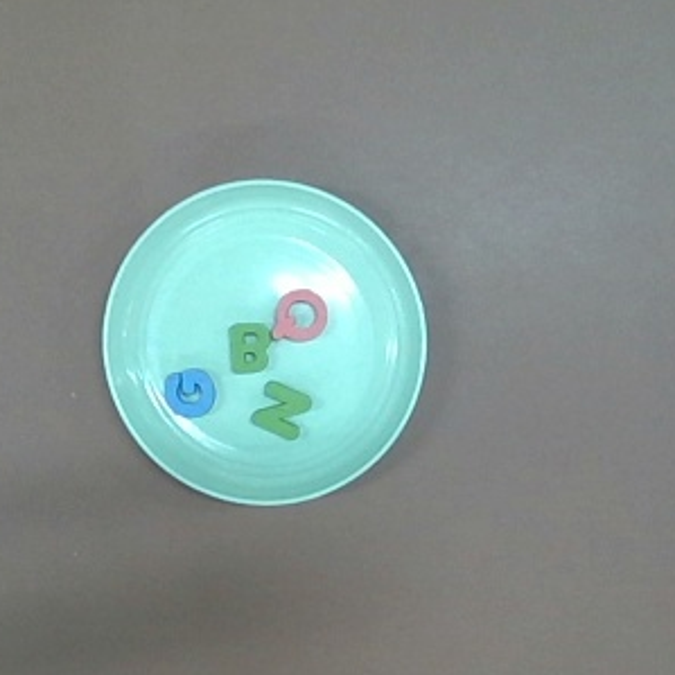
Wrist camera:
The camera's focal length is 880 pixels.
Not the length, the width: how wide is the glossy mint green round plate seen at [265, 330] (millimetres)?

About 196 millimetres.

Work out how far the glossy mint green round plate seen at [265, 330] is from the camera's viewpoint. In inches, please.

About 21.6 inches.

